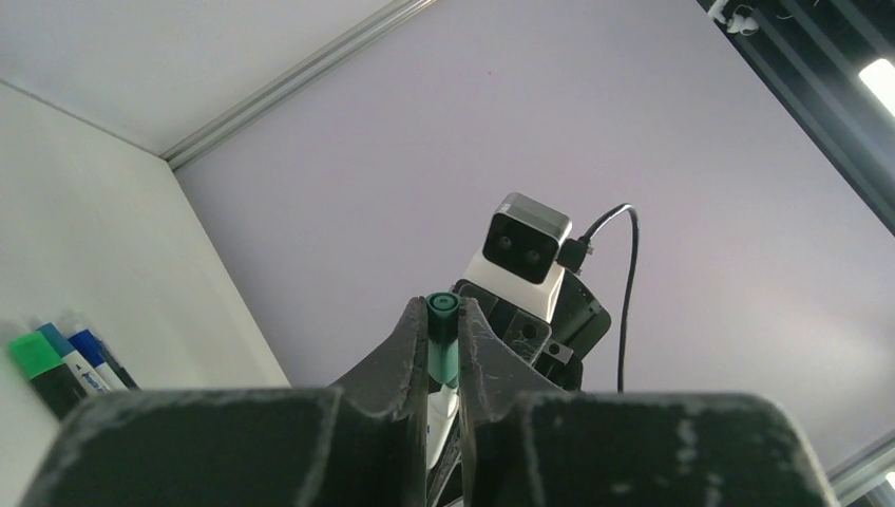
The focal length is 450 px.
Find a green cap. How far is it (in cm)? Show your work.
Pixel: (32, 351)
Edges: (25, 334), (44, 371)
Apparent size = √((44 - 25)² + (371 - 334)²) = 42 px
Physical size ≈ 3.1 cm
Distance = focal length · physical size / apparent size = 450 · 3.1 / 42 = 33.2 cm
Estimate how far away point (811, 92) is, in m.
1.721
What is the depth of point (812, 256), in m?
0.717
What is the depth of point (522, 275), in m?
0.267
